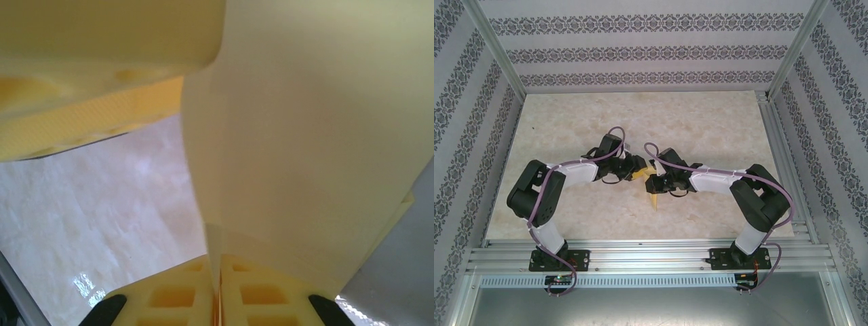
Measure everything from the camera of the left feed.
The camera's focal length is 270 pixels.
Q: Going by depth from the camera, is the spot at (112, 294) the nearer one relative to the spot at (177, 143)?
A: Yes.
Q: What's the camera's distance to the spot at (81, 170) in cm? Round it.
A: It's 18 centimetres away.
Q: Quick check: how far is the spot at (390, 292) from the paper seen at (305, 135) in cm? Round it.
A: About 6 centimetres.
